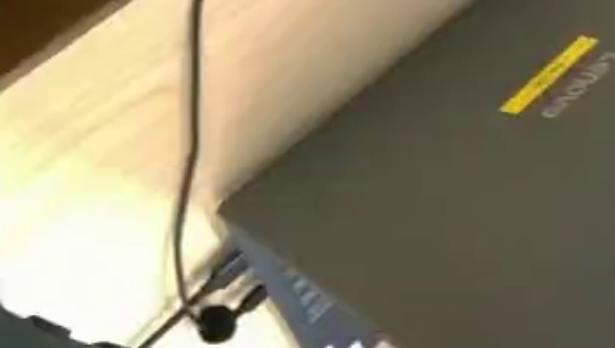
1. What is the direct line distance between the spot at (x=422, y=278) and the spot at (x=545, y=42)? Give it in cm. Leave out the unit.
18.1
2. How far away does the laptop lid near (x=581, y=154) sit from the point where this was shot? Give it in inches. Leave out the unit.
13.9
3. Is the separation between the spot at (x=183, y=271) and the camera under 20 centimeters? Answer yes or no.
no
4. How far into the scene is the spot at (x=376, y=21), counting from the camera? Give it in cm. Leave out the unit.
46.9
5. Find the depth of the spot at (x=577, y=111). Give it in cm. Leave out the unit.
37.9
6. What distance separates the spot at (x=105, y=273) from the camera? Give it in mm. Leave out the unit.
437
